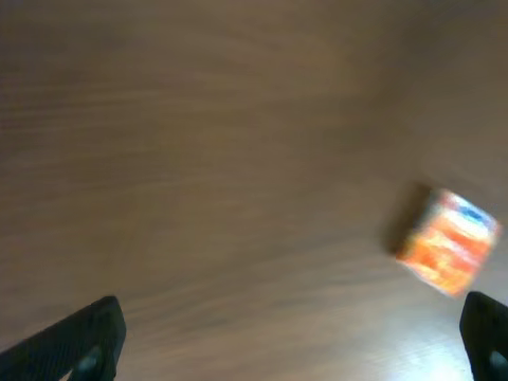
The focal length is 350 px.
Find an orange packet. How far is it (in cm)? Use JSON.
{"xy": [453, 238], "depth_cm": 27.7}
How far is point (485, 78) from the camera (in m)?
0.32
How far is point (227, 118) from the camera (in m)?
0.27
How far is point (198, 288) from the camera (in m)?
0.26
